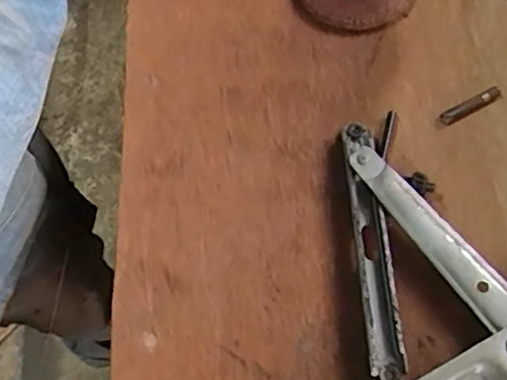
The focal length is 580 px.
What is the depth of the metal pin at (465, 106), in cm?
39.7
